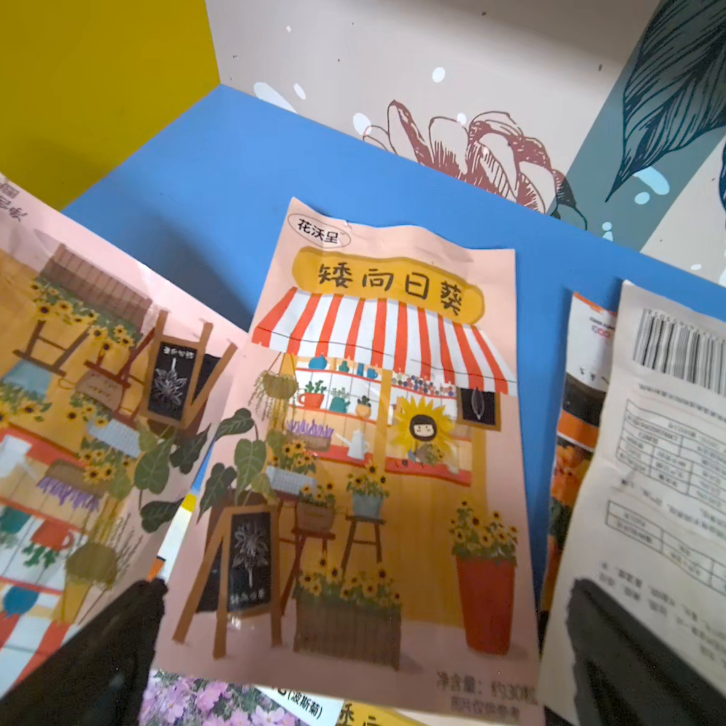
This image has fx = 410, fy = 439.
The camera depth at the blue board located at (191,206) is 20.7 cm.
In the plane normal to the approach direction, the tool must move to align with the blue board by 8.6 cm to the left and 6.2 cm up.
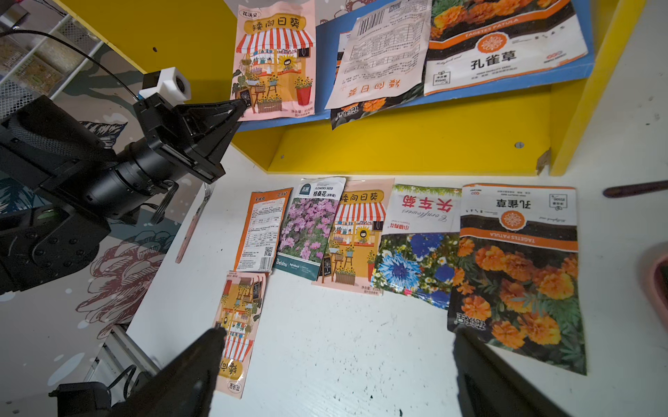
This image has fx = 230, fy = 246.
The camera depth at the blue board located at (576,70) is 17.4 cm.
In the plane normal to the approach direction, the tool must move to align with the blue board by 17.8 cm to the right and 9.5 cm up.
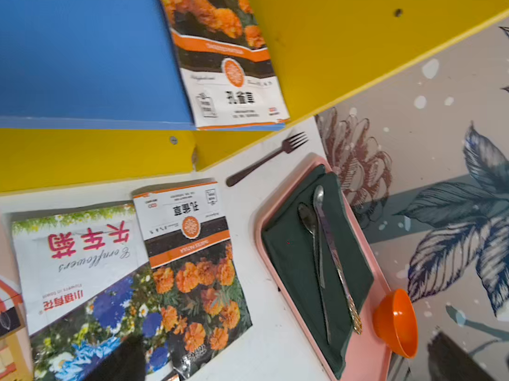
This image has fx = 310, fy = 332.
The camera depth at the dark green cloth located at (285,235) is 47.3 cm.
